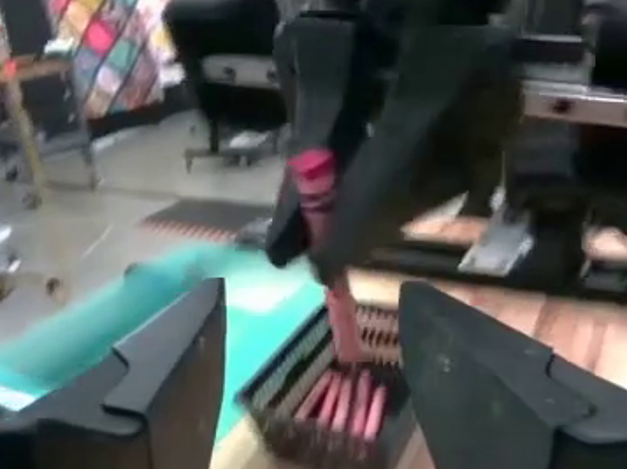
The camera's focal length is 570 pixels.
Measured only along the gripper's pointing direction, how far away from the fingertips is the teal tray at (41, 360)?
0.315 m
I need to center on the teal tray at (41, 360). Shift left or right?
left
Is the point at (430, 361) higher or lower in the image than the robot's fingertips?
lower
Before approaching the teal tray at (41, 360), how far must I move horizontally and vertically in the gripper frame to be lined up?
0.202 m left / 0.236 m down
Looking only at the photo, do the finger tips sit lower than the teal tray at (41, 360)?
no
